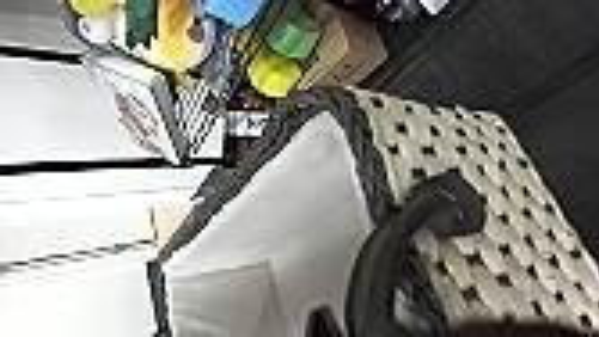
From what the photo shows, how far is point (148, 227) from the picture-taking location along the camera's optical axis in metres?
3.252

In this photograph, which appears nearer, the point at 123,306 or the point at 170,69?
the point at 170,69

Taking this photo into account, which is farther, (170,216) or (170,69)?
(170,216)

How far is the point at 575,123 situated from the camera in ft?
2.205

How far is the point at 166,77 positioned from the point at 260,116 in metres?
0.290

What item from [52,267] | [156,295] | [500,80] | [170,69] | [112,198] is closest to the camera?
[170,69]

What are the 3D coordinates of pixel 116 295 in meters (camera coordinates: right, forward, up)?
(-1.652, 2.768, -1.151)

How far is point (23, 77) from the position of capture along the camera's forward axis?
34.60 inches

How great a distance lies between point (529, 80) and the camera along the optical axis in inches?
28.81

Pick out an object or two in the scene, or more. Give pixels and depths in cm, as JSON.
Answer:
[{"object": "dark carpet floor", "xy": [539, 55], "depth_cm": 71.4}]

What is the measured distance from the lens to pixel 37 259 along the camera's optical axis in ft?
8.150

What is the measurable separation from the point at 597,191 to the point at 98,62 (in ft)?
3.426

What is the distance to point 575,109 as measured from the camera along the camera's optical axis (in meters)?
0.671

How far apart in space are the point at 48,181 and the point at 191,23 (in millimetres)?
1349

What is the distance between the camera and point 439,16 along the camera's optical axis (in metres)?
0.671

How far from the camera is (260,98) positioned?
2.931 feet

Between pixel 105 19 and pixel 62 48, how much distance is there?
0.432 m

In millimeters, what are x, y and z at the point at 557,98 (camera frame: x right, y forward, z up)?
(564, 694, 153)
